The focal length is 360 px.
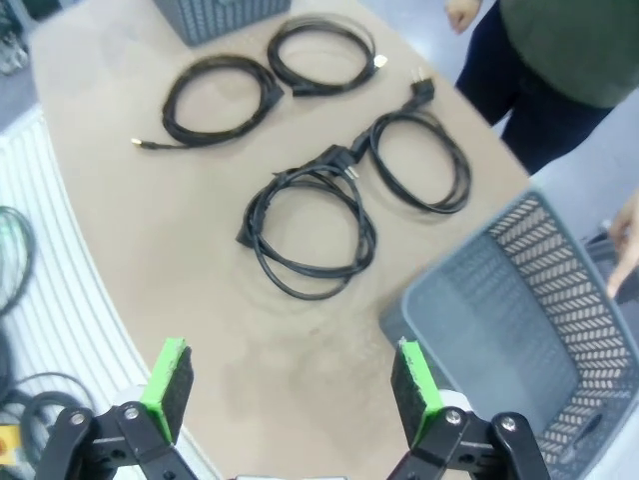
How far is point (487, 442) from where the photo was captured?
3.30 inches

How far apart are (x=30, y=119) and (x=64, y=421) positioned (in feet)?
2.940

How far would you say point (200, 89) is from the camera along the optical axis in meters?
0.493

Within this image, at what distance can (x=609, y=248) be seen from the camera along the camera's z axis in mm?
1137

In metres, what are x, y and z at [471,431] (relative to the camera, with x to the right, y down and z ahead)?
(0.043, 0.052, 0.088)

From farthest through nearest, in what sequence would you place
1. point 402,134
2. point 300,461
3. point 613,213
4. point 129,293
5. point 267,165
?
point 613,213 → point 402,134 → point 267,165 → point 129,293 → point 300,461

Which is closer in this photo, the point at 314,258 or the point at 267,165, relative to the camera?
the point at 314,258

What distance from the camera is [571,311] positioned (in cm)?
38.7

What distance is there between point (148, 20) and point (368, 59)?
0.423 m

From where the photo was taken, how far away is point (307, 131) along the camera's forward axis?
48.4 centimetres

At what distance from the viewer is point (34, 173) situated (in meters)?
0.583

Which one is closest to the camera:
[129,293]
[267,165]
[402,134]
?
[129,293]

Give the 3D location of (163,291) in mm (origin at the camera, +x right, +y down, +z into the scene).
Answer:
(-191, 54, 407)

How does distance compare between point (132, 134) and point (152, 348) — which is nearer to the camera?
point (152, 348)

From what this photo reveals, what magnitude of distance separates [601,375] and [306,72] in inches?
24.53

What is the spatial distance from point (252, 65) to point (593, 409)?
688 millimetres

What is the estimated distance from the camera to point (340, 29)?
53.9 centimetres

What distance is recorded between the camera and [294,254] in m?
0.434

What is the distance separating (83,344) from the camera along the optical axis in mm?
510

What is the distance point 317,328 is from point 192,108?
356mm

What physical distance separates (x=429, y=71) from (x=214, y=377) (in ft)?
1.836

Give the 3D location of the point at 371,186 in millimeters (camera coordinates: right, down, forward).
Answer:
(66, -79, 468)

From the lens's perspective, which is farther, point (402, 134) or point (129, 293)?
point (402, 134)
